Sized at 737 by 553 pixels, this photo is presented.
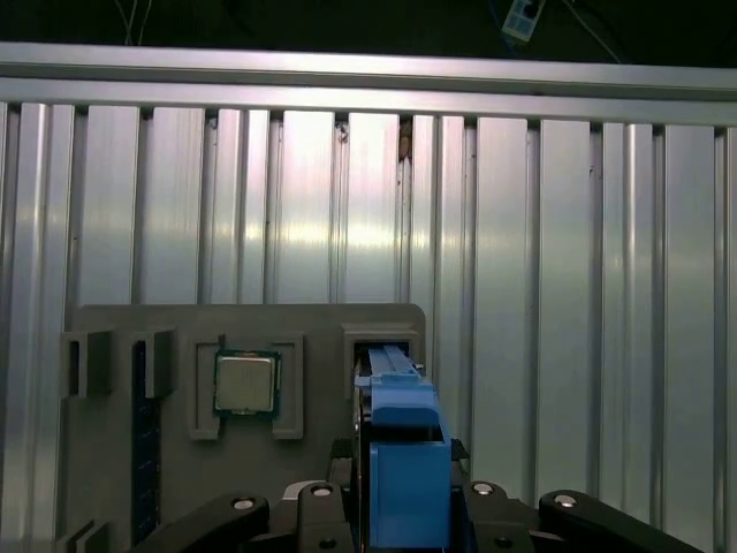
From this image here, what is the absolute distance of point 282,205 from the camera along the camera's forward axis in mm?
280

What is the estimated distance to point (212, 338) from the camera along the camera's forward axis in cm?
25.7

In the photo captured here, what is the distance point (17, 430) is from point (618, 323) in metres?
0.372

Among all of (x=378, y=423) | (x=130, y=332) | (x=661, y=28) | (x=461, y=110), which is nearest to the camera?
(x=378, y=423)

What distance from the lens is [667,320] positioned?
0.283 m

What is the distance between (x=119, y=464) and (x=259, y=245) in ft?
0.492

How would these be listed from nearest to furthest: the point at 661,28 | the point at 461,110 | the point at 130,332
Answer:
the point at 130,332
the point at 461,110
the point at 661,28

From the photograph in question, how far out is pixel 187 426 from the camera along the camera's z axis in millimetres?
263

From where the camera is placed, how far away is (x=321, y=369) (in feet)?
0.871

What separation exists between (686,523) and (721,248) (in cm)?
17.3

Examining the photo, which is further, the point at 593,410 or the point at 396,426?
the point at 593,410

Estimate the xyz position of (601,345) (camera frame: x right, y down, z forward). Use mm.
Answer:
(146, 39, 282)

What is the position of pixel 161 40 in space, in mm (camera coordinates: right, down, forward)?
(-507, -598, 1123)

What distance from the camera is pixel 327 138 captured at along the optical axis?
0.282m

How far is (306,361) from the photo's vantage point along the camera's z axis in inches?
10.47

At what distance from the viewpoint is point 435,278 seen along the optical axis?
28.1 centimetres

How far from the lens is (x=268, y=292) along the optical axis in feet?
0.914

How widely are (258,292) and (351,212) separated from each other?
0.074m

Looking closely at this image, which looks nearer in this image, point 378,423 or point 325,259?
point 378,423

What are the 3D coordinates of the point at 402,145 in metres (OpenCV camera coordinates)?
(0.023, -0.085, 0.286)

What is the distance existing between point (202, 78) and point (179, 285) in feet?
0.425

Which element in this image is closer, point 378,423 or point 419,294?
point 378,423

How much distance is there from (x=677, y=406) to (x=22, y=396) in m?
0.401
